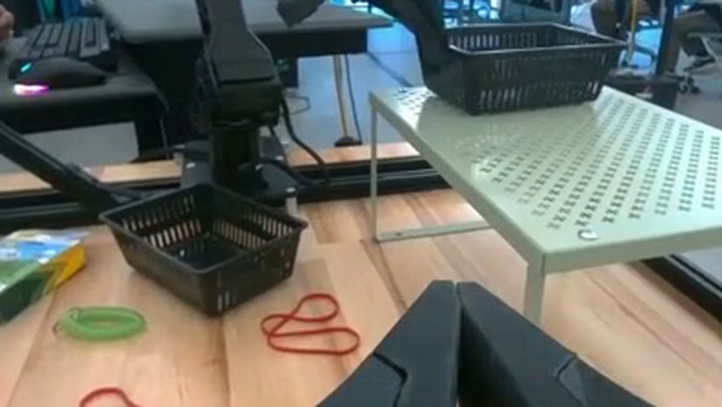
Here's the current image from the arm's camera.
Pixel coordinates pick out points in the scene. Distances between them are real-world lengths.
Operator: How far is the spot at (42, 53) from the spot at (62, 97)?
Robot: Approximately 16.3 centimeters
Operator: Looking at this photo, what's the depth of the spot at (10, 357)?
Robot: Approximately 44.4 centimeters
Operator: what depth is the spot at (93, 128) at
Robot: Approximately 96.7 centimeters
